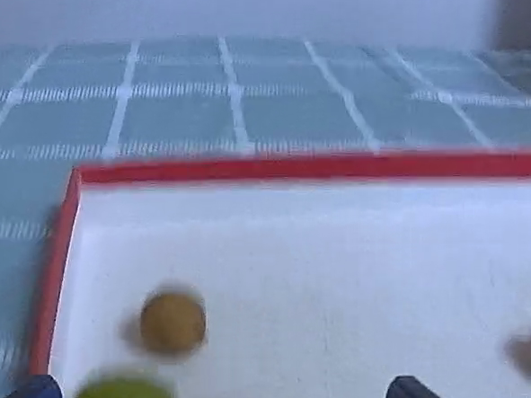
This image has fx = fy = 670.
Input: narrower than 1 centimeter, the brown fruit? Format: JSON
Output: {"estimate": false}
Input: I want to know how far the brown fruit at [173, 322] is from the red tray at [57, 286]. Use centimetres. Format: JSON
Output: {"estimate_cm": 4.8}
